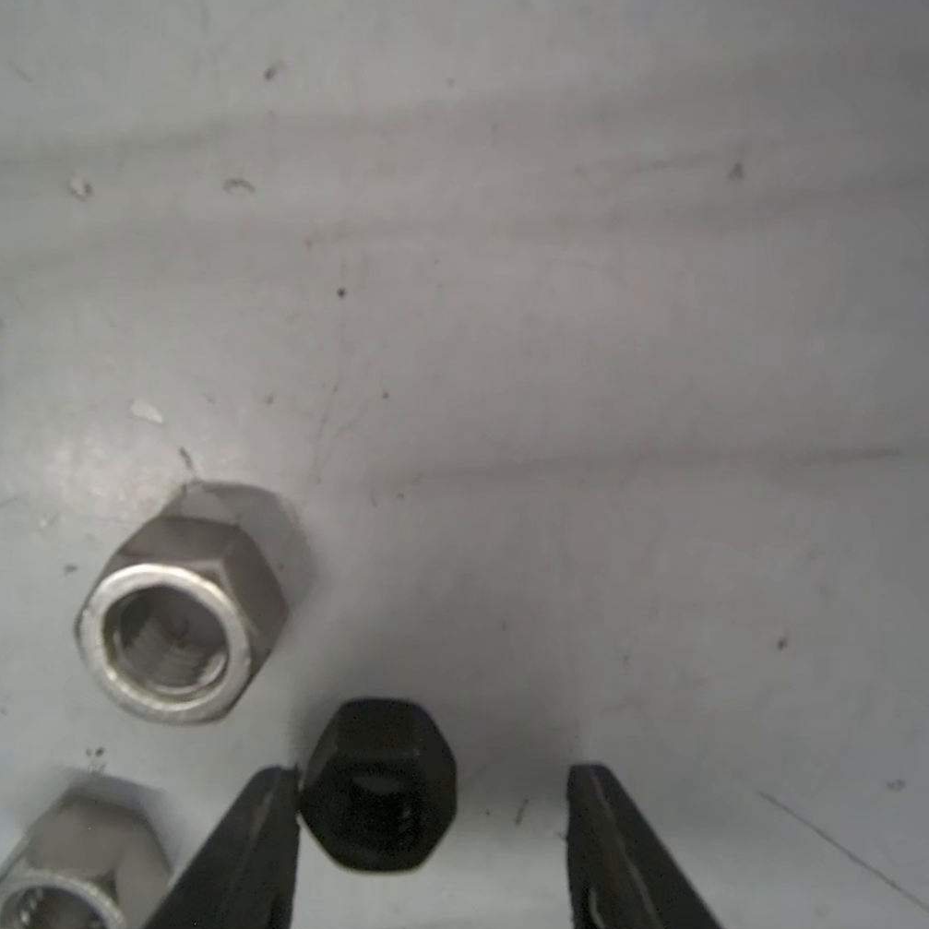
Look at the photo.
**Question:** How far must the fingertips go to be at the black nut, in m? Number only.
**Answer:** 0.011

